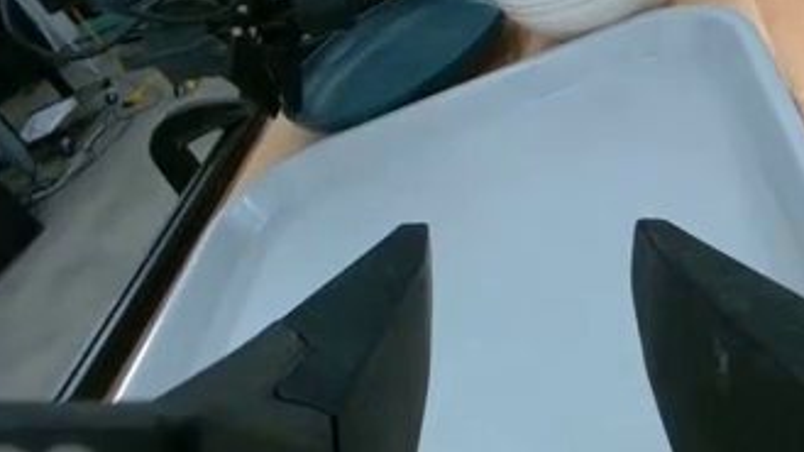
**Question:** Looking at this frame, how far are the fingertips from the tray located at [639, 125], in cm? Return JSON.
**Answer:** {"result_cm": 32.6}

